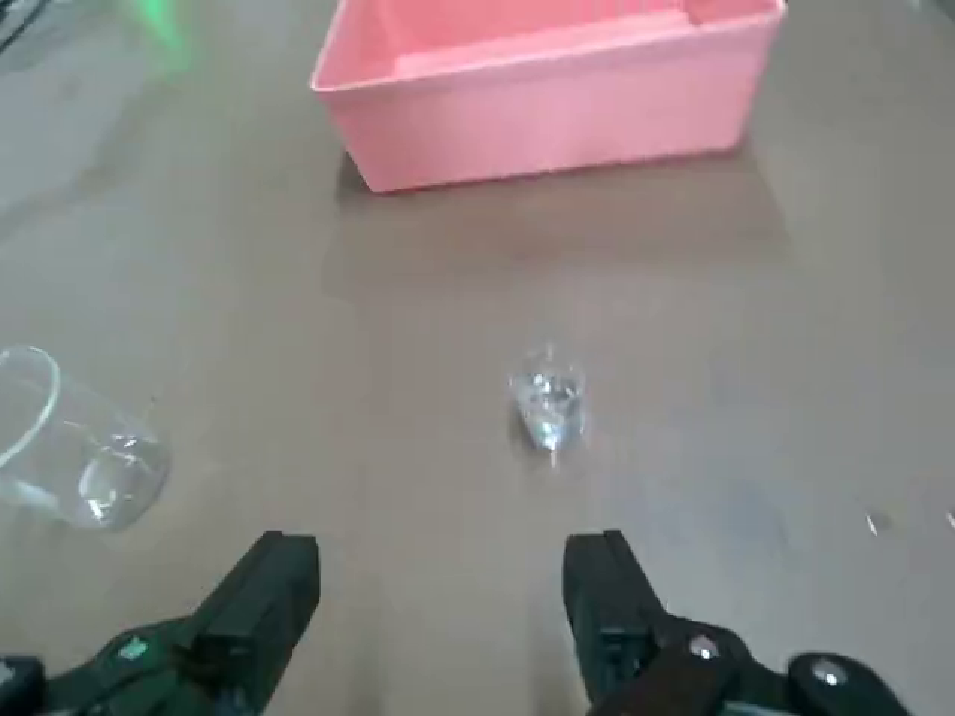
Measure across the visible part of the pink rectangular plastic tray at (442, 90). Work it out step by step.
Physical size ≈ 30.4 cm
Edges: (320, 96), (752, 96)
Size in the image = 752 − 320 = 432 px
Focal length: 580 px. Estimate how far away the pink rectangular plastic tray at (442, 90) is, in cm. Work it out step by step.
Distance from the camera = focal length × physical size ÷ size in the image = 580 × 30.4 ÷ 432 = 40.8 cm
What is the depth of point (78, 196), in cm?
57.6
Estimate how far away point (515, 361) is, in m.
0.369
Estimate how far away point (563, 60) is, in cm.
37.9
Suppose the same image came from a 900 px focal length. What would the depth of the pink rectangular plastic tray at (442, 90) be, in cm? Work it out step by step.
Distance from the camera = focal length × physical size ÷ size in the image = 900 × 30.4 ÷ 432 = 63.3 cm
